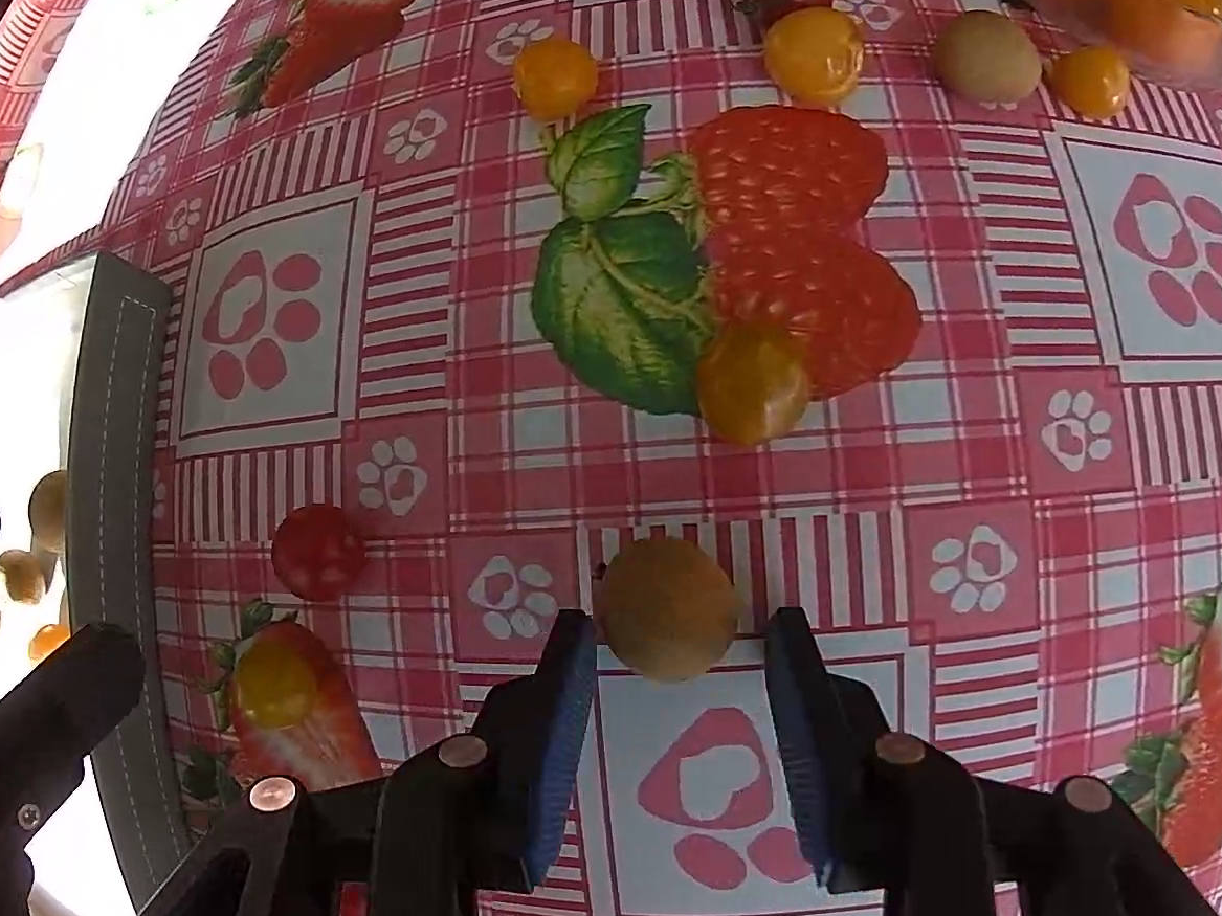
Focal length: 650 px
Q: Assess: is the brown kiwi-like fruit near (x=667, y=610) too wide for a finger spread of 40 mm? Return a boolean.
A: false
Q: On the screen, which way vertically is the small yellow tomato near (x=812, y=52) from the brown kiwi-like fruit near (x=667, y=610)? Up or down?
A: up
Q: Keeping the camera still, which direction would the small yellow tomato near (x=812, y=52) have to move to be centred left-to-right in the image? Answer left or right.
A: left
